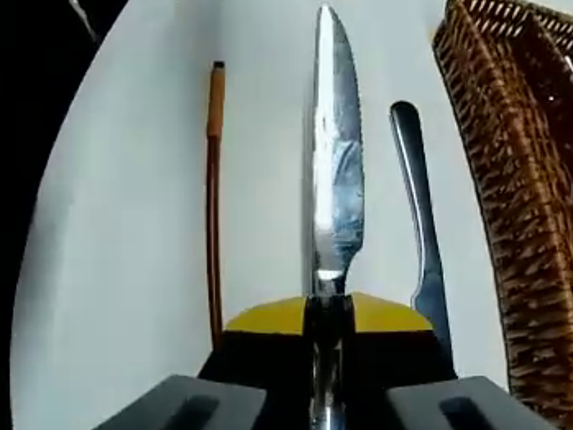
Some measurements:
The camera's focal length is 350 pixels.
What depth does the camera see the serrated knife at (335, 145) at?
About 0.135 m
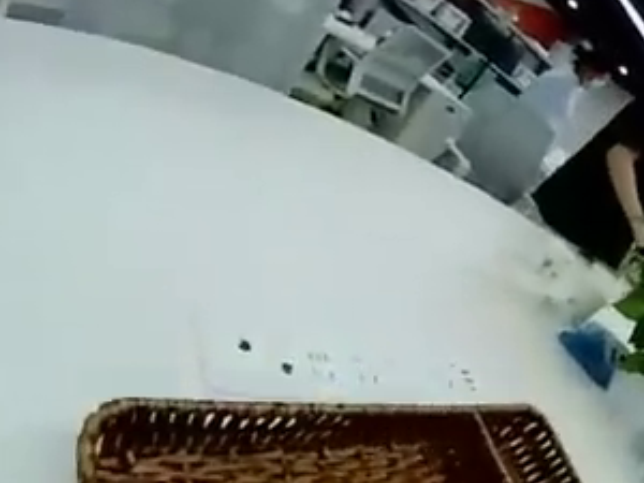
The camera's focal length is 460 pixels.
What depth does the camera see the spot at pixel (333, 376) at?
About 0.318 m
